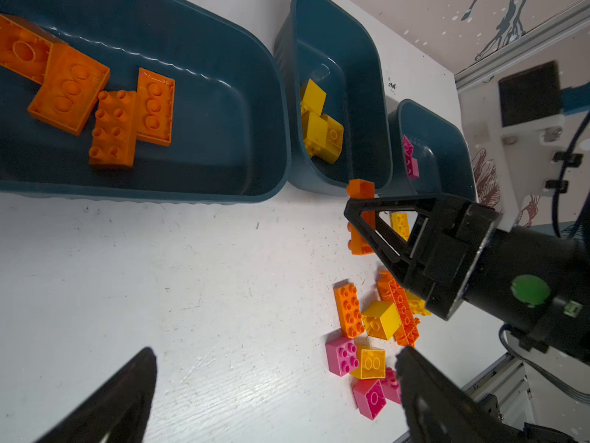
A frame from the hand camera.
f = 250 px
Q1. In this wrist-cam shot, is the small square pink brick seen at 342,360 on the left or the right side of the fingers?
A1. right

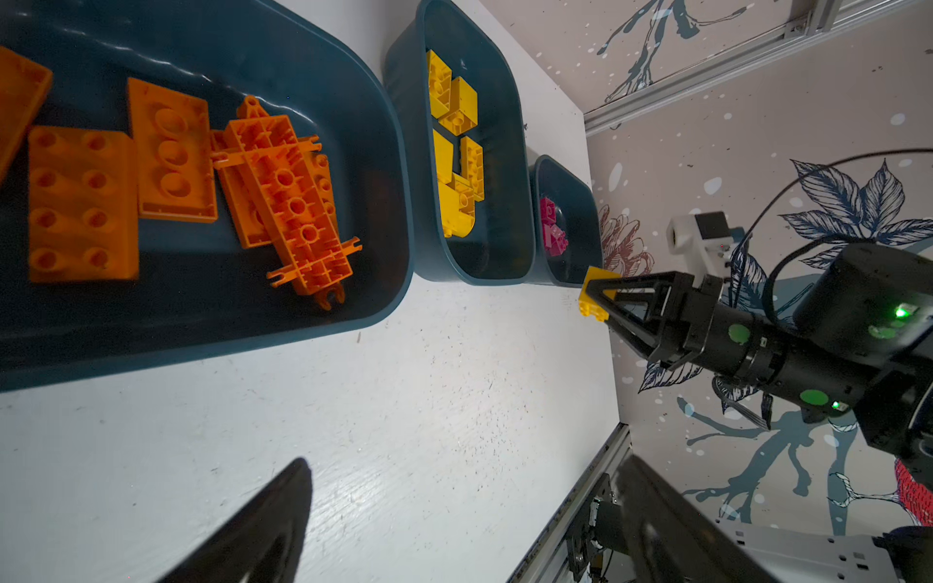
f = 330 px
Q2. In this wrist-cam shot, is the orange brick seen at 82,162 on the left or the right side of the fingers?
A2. left

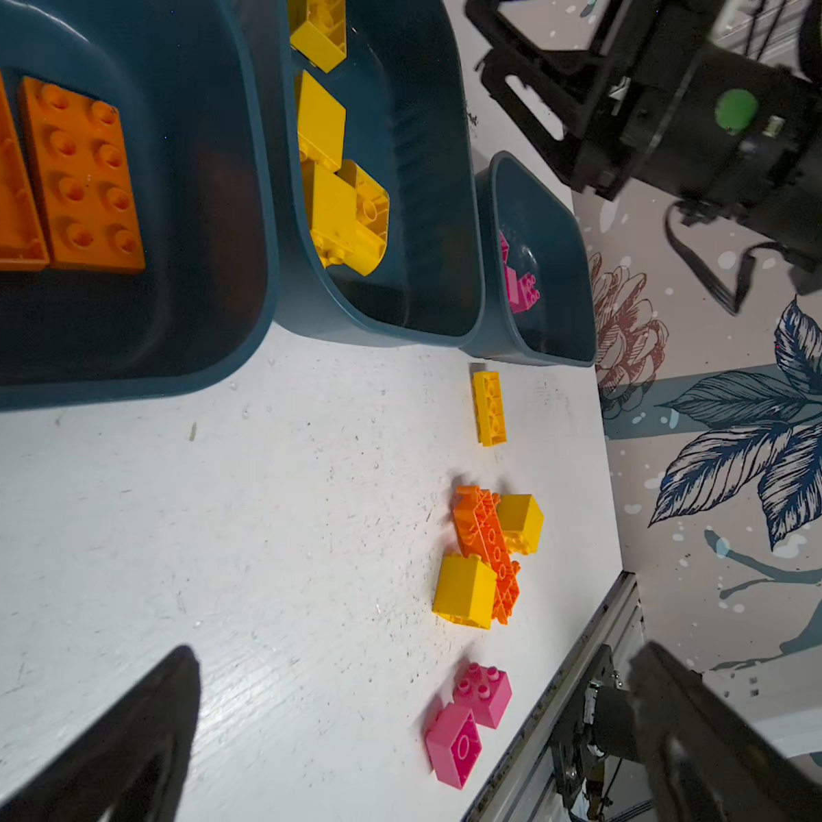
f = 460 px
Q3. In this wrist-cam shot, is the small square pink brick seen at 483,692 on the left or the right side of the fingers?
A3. right

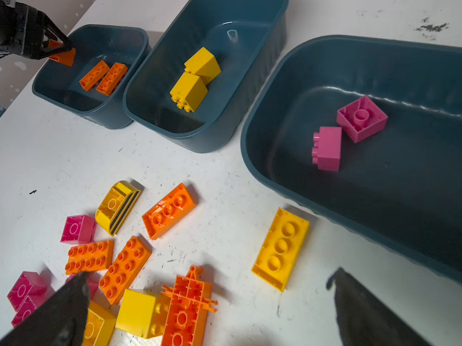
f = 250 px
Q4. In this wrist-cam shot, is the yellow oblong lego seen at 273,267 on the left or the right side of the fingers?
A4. right

